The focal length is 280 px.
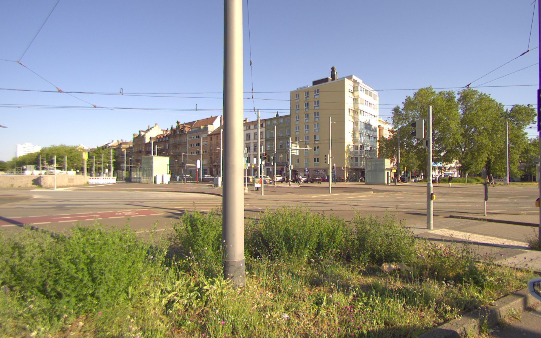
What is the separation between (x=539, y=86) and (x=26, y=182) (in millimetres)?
42734

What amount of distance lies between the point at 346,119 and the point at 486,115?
27.2m

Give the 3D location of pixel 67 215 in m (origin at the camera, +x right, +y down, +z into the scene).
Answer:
(-7.24, 1.51, 9.80)

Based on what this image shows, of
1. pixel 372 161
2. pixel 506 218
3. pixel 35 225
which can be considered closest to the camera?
pixel 35 225

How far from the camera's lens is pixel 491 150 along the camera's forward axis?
5891cm

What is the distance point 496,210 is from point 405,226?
245 inches

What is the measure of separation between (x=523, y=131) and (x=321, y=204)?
66287 mm

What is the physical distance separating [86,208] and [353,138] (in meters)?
61.5

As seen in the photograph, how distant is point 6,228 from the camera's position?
755cm

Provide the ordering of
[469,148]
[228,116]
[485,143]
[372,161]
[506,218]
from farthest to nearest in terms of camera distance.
[469,148]
[485,143]
[372,161]
[506,218]
[228,116]

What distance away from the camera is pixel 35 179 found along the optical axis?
31.9 meters

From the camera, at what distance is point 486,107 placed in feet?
198

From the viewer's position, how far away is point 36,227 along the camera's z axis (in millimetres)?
7582

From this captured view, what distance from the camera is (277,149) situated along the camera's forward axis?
7599cm

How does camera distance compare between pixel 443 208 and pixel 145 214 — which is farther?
pixel 443 208

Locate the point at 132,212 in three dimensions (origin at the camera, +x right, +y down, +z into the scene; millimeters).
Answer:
(-5336, 1511, 10569)

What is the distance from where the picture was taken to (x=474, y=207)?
12741mm

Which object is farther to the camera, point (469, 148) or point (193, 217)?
point (469, 148)

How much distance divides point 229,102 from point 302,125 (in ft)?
224

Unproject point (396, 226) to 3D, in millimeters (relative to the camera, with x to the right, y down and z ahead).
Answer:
(3690, 1591, 8293)

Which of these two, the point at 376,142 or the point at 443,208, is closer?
the point at 443,208

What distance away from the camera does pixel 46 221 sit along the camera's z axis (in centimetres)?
846

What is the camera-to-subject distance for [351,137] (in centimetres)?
6638
